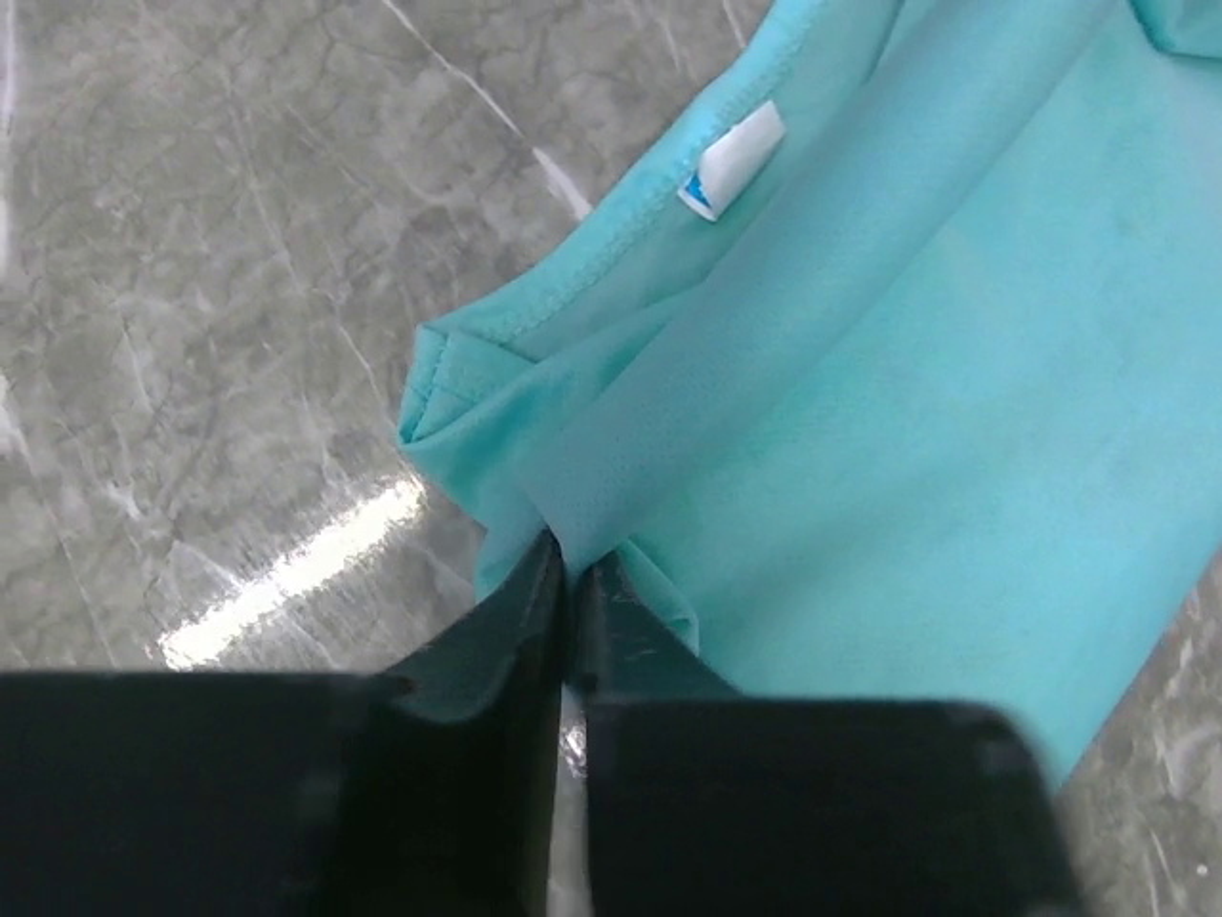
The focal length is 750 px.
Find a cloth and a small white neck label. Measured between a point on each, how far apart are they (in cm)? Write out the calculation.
Cloth: at (884, 421), depth ~ 18.6 cm
Small white neck label: at (728, 167), depth ~ 18.5 cm
Difference in the image plane ~ 7.4 cm
Depth difference = 18.6 - 18.5 = 0.1 cm
Total distance = sqrt(difference in the image plane**2 + depth difference**2) = sqrt(7.4**2 + 0.1**2) = 7.4 cm
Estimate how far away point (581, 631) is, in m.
0.10
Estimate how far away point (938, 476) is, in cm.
18.8
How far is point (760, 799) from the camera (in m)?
0.03
